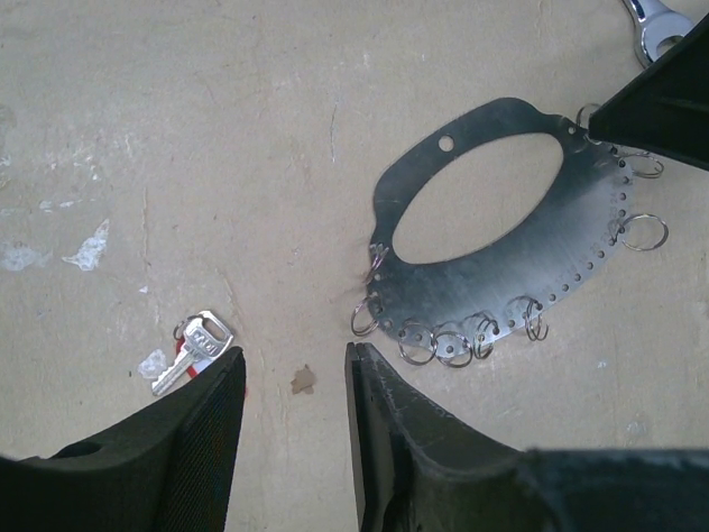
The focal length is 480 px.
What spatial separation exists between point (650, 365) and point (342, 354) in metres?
0.184

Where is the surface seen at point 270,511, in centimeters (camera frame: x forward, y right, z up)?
(26.2, -4.7, -13.6)

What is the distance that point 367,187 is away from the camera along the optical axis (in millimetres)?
268

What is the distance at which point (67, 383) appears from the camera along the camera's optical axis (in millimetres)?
245

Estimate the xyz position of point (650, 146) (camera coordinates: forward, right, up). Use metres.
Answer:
(0.228, 0.135, 0.055)

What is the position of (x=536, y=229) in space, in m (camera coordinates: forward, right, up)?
(0.282, 0.104, 0.021)

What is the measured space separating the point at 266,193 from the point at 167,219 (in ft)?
0.179

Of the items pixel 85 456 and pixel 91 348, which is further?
pixel 91 348

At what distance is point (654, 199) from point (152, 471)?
31.4 centimetres

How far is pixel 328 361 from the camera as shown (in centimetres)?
26.5

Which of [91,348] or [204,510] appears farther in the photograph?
[91,348]

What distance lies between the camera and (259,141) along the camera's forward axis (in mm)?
259

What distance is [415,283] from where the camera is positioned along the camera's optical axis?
0.272 metres

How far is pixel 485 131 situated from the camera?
0.909ft

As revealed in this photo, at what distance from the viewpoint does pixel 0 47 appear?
0.788 feet

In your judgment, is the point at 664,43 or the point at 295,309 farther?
the point at 664,43

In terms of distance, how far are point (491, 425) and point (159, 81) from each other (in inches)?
10.43

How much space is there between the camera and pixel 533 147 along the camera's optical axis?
0.922 feet

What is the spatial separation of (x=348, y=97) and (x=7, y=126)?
0.181 metres

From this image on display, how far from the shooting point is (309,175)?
263mm

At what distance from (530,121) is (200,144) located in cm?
18.5

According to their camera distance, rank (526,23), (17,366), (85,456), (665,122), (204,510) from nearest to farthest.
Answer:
(85,456) → (204,510) → (665,122) → (17,366) → (526,23)

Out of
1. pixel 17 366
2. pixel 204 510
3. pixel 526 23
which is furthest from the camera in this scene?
pixel 526 23
